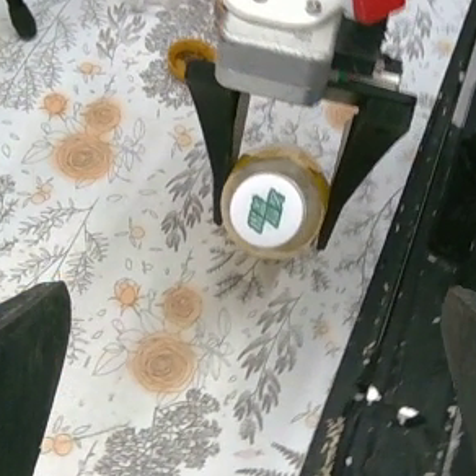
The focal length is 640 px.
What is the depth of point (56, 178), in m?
0.472
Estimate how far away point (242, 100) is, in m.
0.328
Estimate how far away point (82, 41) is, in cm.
54.0
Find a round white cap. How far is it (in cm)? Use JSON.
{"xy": [266, 206], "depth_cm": 25.0}
